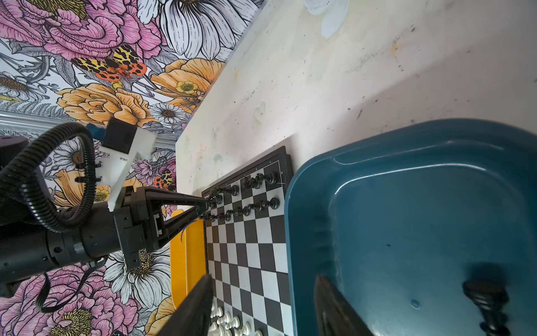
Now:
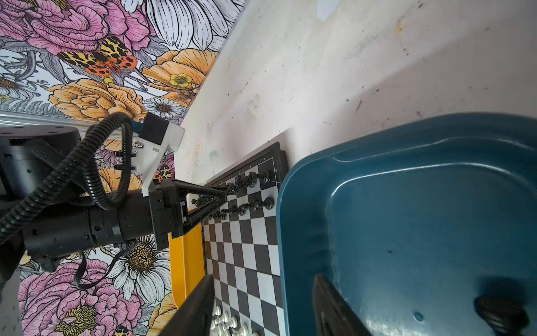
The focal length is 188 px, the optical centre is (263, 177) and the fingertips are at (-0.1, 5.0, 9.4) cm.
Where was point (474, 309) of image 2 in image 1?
[463, 291]
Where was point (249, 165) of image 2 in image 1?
[254, 168]
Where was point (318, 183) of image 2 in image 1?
[322, 183]
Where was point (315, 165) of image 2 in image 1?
[318, 166]
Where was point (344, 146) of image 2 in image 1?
[345, 148]
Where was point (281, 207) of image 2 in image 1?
[289, 205]
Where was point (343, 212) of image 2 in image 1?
[346, 210]
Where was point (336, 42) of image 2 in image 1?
[338, 57]
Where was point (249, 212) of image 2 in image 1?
[254, 212]
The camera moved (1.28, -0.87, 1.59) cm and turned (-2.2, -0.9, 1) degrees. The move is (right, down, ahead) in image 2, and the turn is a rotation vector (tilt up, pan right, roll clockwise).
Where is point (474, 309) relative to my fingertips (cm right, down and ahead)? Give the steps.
Match in image 1: (463, 291)
Lens distortion: small
With the camera's turn undone = (463, 291) rotated by (2.2, 0.9, -1) degrees = (467, 280)
Parallax in y = 280 − 309 = -29 px
Pixels from centre = 280 − 177 = 103 px
Depth = (focal length × move down − pixels from centre × move ahead) / parallax = (188 × (-0.87) − 103 × 1.59) / (-29) = (-163.56 − 163.77) / (-29) = -327.33 / (-29) = 11.3 cm
Right of the camera ≈ 12.8 cm
Down from the camera ≈ 7.4 cm
Offset = (right, down, depth) − fingertips = (12.8, 7.4, 11.3) − (-0.1, 5.0, 9.4) = (12.9, 2.4, 1.9) cm
If I closed now, would that point be between the fingertips? no
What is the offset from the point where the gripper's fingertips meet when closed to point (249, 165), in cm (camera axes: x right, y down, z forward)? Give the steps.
Match in image 1: (254, 168)
Lens distortion: small
With the camera's turn undone = (254, 168) rotated by (2.2, 0.9, -1) degrees = (257, 161)
Parallax in x = 257 − 249 = 8 px, too small to triangulate
Depth by eye ≈ 29.8 cm
Right of the camera = (x − centre x) × depth / focal length = (249 − 263) × 29.8 / 188 = -2.2 cm
Down from the camera = (y − centre y) × depth / focal length = (165 − 177) × 29.8 / 188 = -1.9 cm
Offset = (right, down, depth) − fingertips = (-2.2, -1.9, 29.8) − (-0.1, 5.0, 9.4) = (-2.1, -6.9, 20.4) cm
If I closed now, would that point be between the fingertips? no
